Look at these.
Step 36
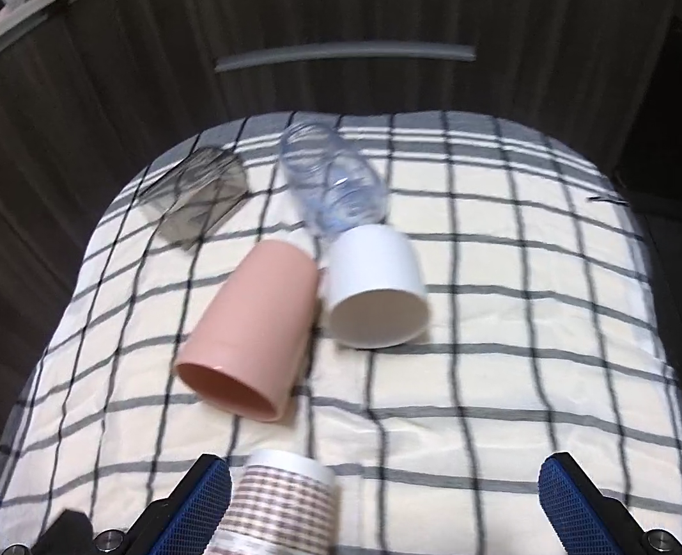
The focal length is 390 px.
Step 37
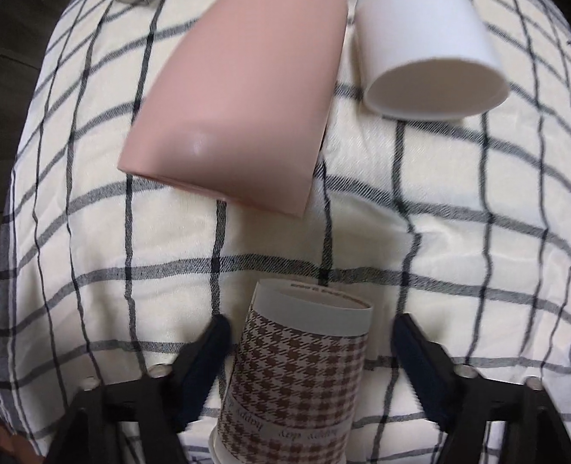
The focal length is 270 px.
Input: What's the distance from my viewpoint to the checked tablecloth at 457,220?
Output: Approx. 128 mm
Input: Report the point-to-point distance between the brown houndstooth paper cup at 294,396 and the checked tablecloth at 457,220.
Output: Approx. 126 mm
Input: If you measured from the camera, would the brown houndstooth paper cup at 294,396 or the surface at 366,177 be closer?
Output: The brown houndstooth paper cup at 294,396
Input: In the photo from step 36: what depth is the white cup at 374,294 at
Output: Approx. 231 mm
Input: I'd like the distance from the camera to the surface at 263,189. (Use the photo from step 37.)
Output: Approx. 72 mm
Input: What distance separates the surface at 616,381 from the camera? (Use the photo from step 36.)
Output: Approx. 234 mm
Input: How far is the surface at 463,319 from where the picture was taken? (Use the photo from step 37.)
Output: Approx. 133 mm
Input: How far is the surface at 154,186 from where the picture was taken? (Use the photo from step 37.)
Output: Approx. 138 mm
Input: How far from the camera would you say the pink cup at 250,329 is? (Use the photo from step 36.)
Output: Approx. 223 mm
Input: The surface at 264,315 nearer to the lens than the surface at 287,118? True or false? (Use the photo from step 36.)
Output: True
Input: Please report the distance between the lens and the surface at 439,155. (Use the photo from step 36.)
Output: Approx. 404 mm
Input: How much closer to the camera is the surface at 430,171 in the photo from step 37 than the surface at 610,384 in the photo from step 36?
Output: 106 mm
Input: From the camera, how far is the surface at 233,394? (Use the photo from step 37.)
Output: Approx. 94 mm
